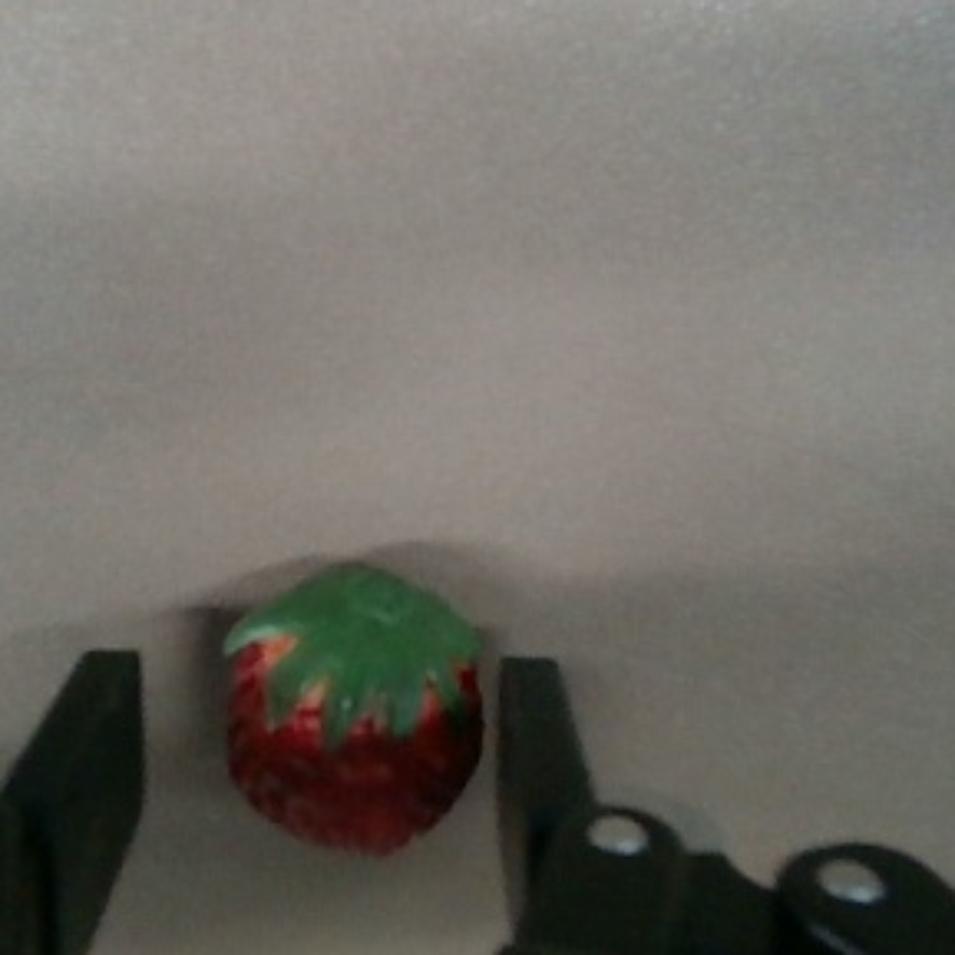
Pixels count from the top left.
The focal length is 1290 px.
distance camera the strawberry at (355, 722)
No need to be exact.
0.14 m.
Test: the strawberry at (355, 722) width greater than 0.017 m?
Yes.
